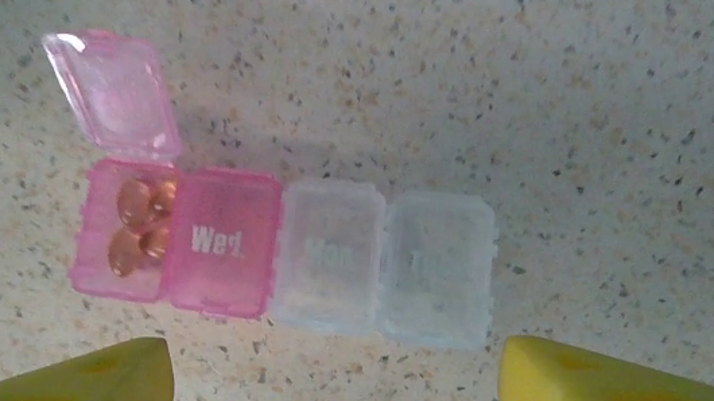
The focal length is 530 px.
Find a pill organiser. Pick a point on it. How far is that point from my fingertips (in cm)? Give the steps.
Where the fingertips would meet: pixel (334, 363), depth ~ 9.3 cm
Pill organiser: pixel (284, 242), depth ~ 14.2 cm
Ahead = object depth - fingertip depth = 14.2 - 9.3 = 4.9 cm
Right of the fingertips ~ -1.3 cm
Down from the fingertips ~ -1.5 cm
Distance = sqrt(ahead**2 + right**2 + down**2) = sqrt(4.9**2 + (-1.3)**2 + (-1.5)**2) = 5.3 cm
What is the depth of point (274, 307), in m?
0.140
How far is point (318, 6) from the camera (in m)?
0.176
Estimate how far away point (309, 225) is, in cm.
14.2
